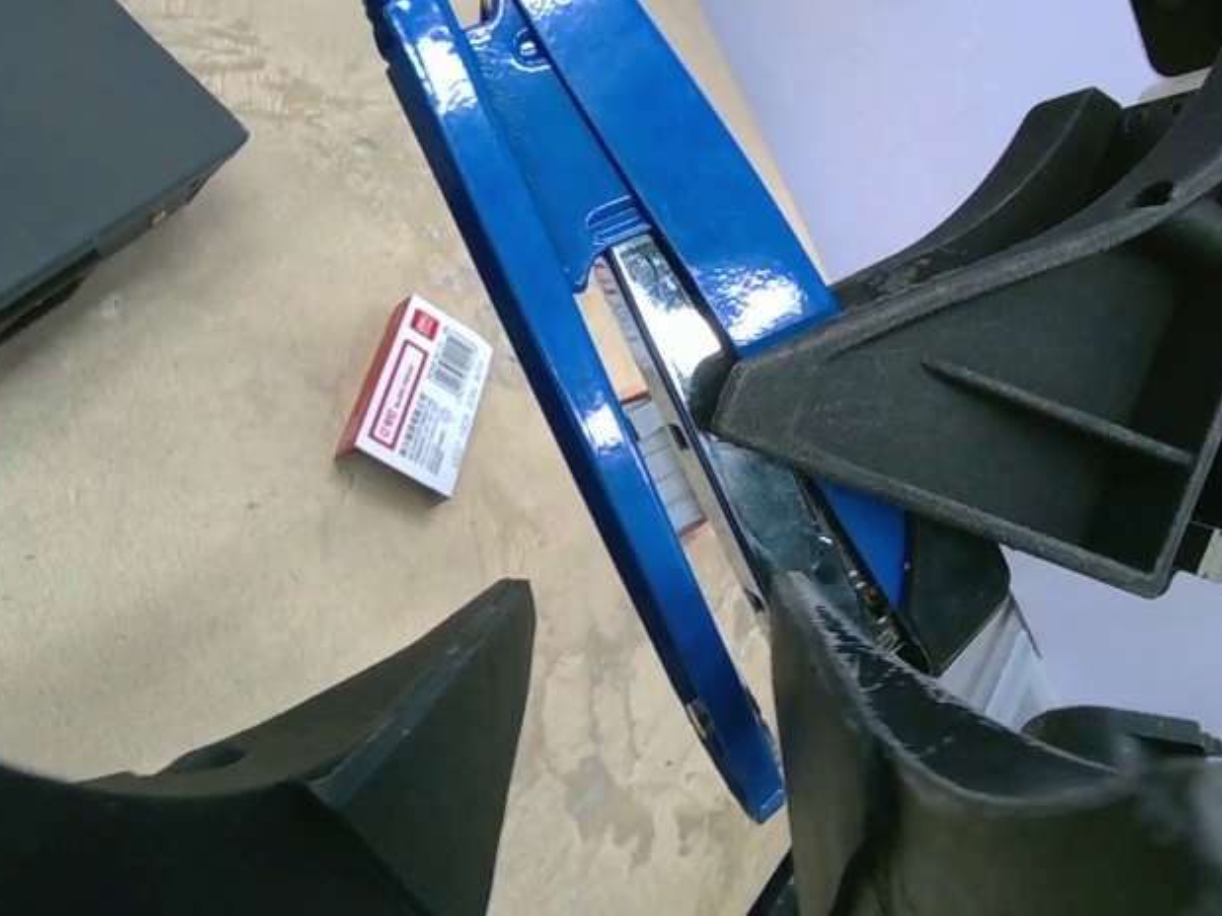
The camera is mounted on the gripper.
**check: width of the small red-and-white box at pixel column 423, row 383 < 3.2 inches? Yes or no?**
yes

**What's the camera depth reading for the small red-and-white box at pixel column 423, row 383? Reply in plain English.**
11.6 inches from the camera.

